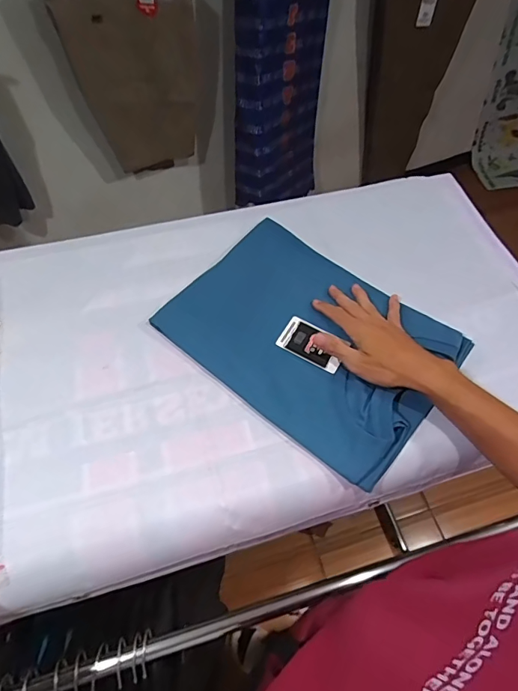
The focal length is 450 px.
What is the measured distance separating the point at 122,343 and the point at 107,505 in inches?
8.15

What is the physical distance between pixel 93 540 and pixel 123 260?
37.4cm

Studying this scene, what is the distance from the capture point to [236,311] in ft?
1.993

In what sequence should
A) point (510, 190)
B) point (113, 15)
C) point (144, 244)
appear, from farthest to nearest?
1. point (510, 190)
2. point (113, 15)
3. point (144, 244)

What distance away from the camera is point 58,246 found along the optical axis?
0.662 m

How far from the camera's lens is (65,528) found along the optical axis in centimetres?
46.2

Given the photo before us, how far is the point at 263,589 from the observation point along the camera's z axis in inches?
52.08

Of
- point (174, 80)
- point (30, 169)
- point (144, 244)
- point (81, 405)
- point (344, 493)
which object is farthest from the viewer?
point (30, 169)

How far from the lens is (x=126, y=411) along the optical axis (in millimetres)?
548

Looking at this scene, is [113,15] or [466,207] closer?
[466,207]

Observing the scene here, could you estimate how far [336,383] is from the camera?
0.547 metres

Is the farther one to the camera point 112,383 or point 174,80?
point 174,80

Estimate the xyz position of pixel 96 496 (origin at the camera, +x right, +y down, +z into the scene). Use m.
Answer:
(-0.171, 0.159, 0.483)

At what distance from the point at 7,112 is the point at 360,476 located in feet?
5.038

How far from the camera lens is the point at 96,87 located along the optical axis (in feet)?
4.304

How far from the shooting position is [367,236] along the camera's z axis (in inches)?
26.72

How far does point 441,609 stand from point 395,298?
0.398 metres

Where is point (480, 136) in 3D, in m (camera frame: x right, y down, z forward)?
(1.072, -1.012, 2.117)

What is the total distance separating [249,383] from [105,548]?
0.232 metres

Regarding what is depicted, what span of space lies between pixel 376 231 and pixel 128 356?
41.1 cm

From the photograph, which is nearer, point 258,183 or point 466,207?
point 466,207

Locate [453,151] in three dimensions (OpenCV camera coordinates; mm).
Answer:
(933, -931, 2103)

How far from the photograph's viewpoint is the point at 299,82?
150.2 centimetres
